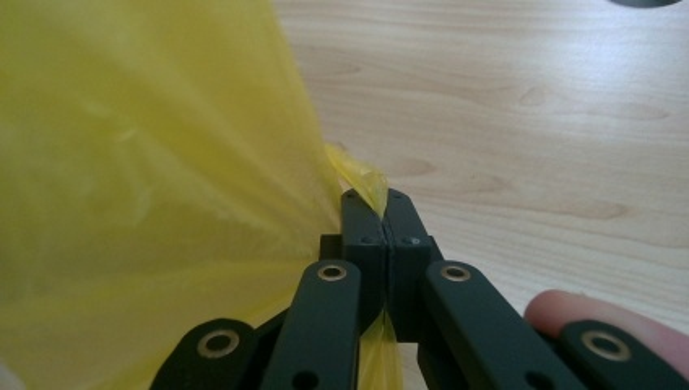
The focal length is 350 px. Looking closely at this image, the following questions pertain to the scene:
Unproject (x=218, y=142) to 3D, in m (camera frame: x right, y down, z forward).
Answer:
(-0.057, -0.025, 0.163)

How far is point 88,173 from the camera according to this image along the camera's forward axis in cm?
17.2

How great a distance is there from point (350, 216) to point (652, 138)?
6.35 inches

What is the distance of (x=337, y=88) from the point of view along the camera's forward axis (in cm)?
22.8

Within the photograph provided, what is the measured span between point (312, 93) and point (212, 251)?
0.121 metres

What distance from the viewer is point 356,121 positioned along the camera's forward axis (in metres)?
0.210

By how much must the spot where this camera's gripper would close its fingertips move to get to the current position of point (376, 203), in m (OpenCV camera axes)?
(0.001, -0.006, -0.007)

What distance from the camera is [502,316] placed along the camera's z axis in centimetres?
6.0

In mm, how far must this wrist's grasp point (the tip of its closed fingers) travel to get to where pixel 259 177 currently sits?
70

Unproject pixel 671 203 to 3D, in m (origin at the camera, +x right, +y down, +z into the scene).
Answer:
(0.139, 0.003, 0.147)

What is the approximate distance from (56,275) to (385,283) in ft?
0.572

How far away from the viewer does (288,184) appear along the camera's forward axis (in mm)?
157

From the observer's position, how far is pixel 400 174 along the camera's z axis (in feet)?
0.606

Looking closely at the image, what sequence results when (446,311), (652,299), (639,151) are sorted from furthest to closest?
(639,151)
(652,299)
(446,311)

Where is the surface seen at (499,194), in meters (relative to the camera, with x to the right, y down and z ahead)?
(0.074, -0.001, 0.167)

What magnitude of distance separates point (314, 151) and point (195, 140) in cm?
6.0

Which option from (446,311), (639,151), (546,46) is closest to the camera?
(446,311)

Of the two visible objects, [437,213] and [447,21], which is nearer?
[437,213]

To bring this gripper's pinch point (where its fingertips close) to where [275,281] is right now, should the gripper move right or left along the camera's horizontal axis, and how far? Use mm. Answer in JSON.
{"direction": "left", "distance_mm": 40}

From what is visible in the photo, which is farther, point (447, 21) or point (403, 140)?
point (447, 21)

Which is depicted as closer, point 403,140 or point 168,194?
point 168,194

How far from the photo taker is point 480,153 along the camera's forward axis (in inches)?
7.10

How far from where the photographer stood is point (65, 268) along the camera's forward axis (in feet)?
0.559

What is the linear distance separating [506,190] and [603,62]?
10.0 cm

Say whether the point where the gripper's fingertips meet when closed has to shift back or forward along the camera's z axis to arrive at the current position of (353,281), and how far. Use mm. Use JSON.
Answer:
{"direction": "back", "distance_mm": 43}

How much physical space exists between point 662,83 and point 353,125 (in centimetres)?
15.9

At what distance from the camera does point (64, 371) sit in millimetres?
153
